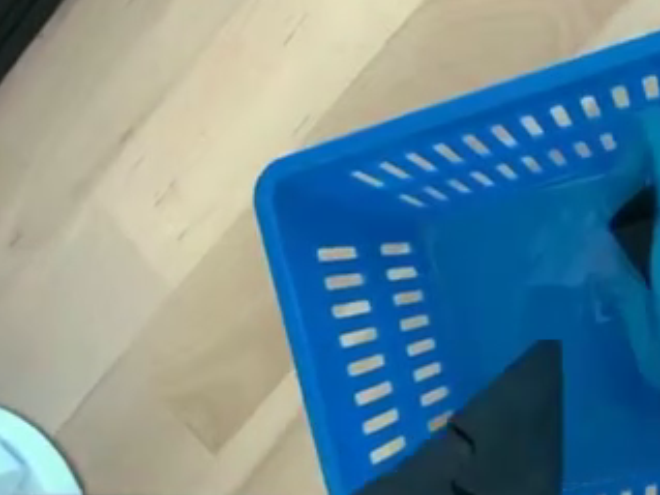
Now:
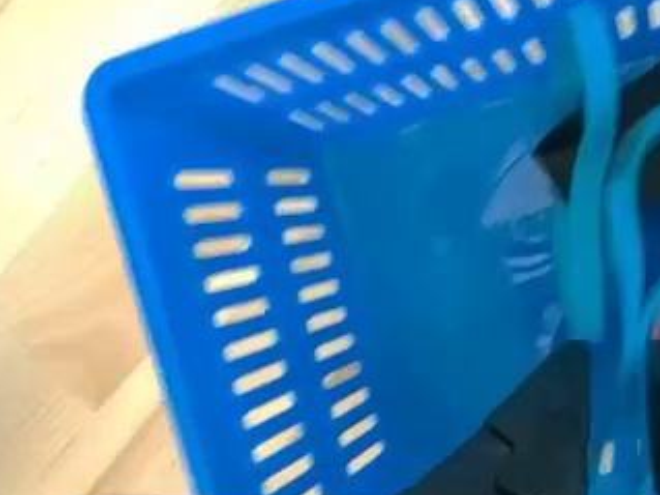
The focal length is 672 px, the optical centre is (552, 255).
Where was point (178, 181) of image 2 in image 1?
[320, 255]
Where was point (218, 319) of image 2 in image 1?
[350, 371]
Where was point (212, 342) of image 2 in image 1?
[346, 390]
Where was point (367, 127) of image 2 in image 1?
[464, 204]
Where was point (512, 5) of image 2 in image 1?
[597, 108]
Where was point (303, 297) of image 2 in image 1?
[410, 351]
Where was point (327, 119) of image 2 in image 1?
[431, 198]
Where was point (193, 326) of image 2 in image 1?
[332, 376]
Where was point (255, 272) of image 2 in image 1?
[375, 330]
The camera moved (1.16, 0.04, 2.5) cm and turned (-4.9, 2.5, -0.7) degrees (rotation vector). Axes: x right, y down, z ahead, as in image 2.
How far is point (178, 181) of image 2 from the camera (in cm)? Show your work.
Match in image 1: (320, 255)
Lens distortion: small
Without the rotation = (320, 255) rotated by (4.9, -2.5, 0.7) degrees = (286, 194)
Parallax in x = 286 - 178 = 108 px
Pixels from centre = 286 - 552 = -266 px
Depth = (focal length · move right - pixels from centre · move ahead) / parallax = (672 · 1.16 - (-266) · 2.5) / 108 = (779.52 - (-665)) / 108 = 1444.52 / 108 = 13.4 cm
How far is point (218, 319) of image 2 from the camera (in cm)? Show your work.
Match in image 1: (350, 371)
Lens distortion: small
Without the rotation = (350, 371) rotated by (4.9, -2.5, 0.7) degrees = (319, 311)
Parallax in x = 319 - 218 = 101 px
Pixels from centre = 319 - 552 = -233 px
Depth = (focal length · move right - pixels from centre · move ahead) / parallax = (672 · 1.16 - (-233) · 2.5) / 101 = (779.52 - (-582.5)) / 101 = 1362.02 / 101 = 13.5 cm
